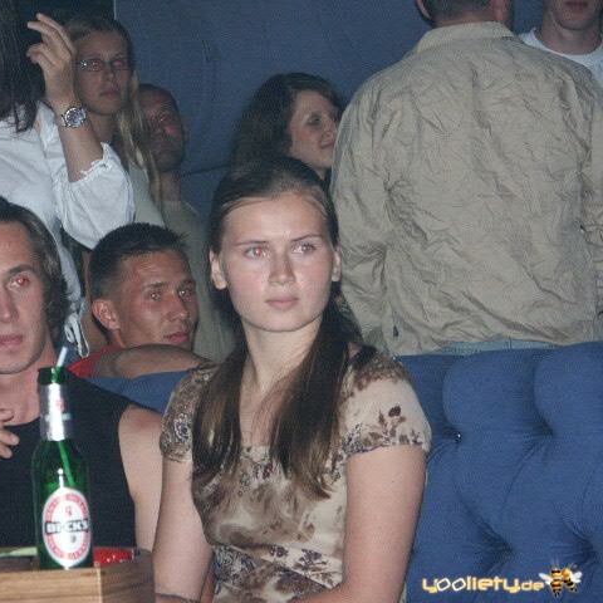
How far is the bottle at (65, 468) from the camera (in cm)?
355.0
